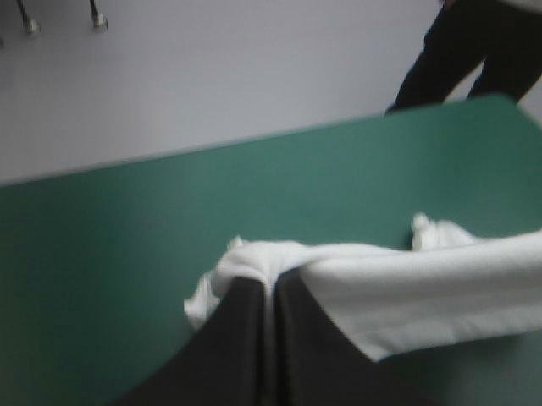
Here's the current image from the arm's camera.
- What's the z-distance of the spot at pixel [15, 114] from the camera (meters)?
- 1.925 meters
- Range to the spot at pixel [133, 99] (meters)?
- 2.045 meters
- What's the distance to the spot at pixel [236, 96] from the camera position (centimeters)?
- 209.8 centimeters
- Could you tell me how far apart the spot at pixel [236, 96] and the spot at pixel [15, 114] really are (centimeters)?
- 101.3 centimeters
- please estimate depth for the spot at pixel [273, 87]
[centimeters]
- 216.1 centimeters
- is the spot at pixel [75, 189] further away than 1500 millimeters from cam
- nope
